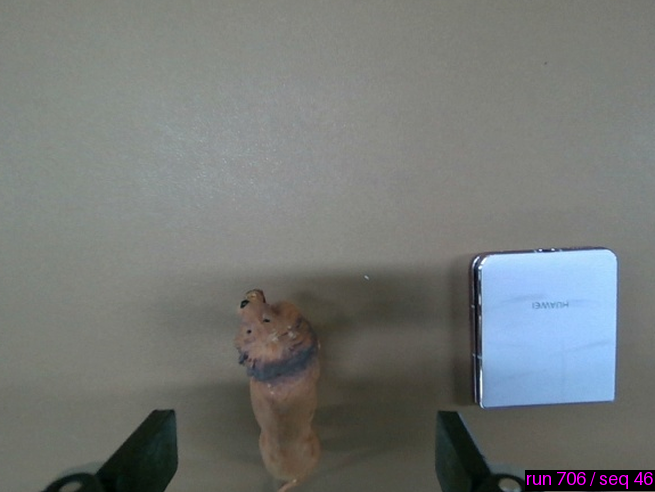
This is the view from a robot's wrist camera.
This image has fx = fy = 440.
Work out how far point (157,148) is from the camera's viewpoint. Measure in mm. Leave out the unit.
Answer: 235
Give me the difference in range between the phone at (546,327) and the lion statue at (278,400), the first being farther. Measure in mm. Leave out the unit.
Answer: 45
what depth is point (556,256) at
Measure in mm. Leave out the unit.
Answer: 232
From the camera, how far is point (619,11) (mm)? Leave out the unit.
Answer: 238
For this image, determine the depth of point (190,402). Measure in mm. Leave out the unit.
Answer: 245
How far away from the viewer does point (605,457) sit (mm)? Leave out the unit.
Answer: 255
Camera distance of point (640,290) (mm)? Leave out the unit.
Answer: 249
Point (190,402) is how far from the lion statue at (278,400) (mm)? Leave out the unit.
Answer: 81
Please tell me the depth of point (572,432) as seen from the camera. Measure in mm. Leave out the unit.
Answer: 254
